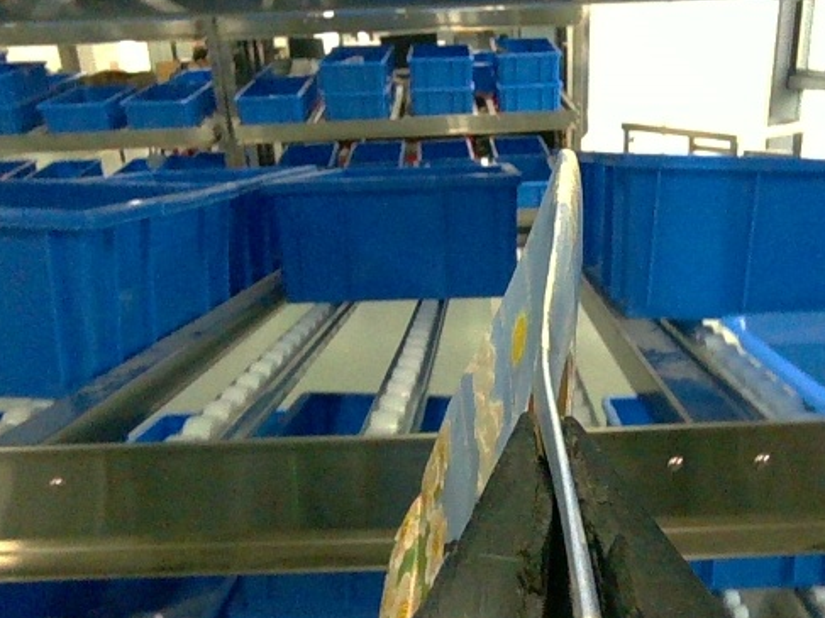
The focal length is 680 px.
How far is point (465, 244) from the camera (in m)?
0.873
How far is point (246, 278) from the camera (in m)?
0.848
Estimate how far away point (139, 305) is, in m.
0.611
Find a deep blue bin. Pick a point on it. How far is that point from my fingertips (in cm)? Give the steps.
Where the fingertips would meet: at (545, 428), depth ≈ 10.1 cm
Deep blue bin: at (368, 234), depth ≈ 86.4 cm
Ahead = object depth − fingertip depth = 86.4 − 10.1 = 76.3 cm
Right of the fingertips ≈ -15.8 cm
Down from the fingertips ≈ -7.5 cm
Total distance = √(ahead² + right² + down²) = √(76.3² + (-15.8)² + (-7.5)²) = 78.3 cm
